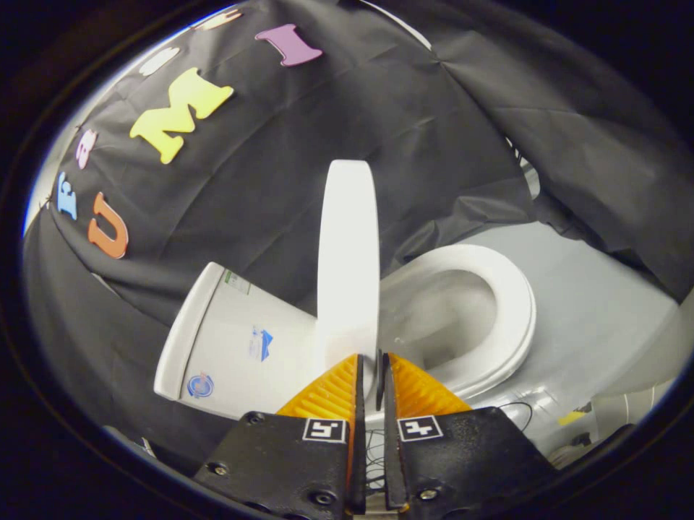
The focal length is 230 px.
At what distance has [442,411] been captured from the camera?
70 millimetres

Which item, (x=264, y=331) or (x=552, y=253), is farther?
(x=552, y=253)

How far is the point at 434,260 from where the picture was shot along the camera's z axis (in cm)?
37.5

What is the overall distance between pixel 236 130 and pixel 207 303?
667 millimetres

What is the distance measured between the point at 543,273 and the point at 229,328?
957mm

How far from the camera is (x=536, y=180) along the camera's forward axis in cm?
87.8

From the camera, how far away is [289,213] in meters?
0.903

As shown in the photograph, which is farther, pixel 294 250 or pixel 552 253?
pixel 294 250

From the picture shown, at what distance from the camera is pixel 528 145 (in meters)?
0.486

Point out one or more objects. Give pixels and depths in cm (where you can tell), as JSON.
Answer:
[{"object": "bowl", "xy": [441, 314]}, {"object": "thin cable", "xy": [530, 414]}, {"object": "white toilet lid", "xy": [347, 253]}, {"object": "uncovered seat ring", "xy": [513, 310]}, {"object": "white tank", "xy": [231, 339], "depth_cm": 38.6}]

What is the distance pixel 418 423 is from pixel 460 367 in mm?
243

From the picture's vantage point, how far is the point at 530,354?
0.469 m

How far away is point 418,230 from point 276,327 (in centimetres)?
78.6

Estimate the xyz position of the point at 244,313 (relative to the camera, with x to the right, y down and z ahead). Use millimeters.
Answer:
(-228, 133, 466)

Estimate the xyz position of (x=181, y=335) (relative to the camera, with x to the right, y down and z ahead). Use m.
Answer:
(-0.283, 0.140, 0.293)

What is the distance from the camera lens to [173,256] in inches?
33.39

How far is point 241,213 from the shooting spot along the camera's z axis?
2.763ft

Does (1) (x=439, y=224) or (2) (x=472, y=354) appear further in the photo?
(1) (x=439, y=224)
